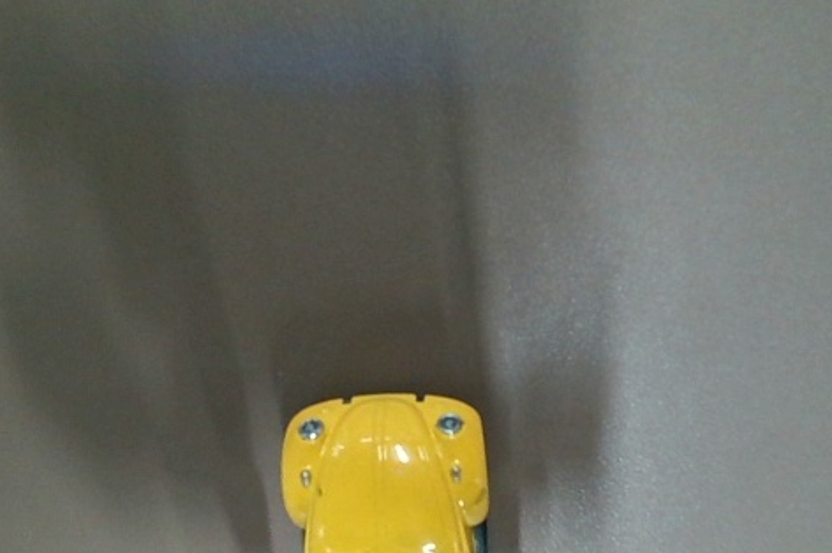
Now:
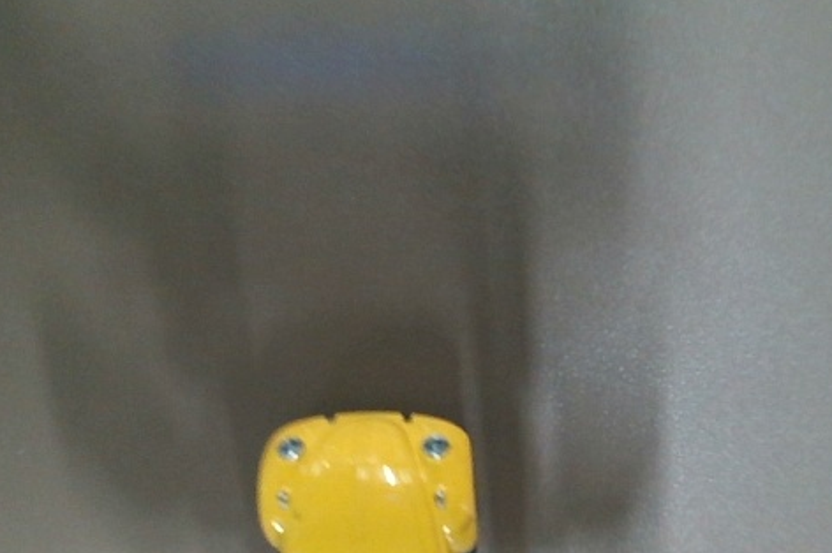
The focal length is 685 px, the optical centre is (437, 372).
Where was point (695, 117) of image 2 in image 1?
out of view
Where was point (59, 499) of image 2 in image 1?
out of view
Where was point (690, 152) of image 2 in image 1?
out of view
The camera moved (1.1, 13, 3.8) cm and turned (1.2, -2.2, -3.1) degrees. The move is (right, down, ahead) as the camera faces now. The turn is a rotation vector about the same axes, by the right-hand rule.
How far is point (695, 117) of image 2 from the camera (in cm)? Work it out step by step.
In image 1: out of view, so can't triangulate
Depth by eye ~ 13.7 cm
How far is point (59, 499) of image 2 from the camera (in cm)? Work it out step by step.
In image 1: out of view, so can't triangulate
Depth by eye ~ 16.8 cm
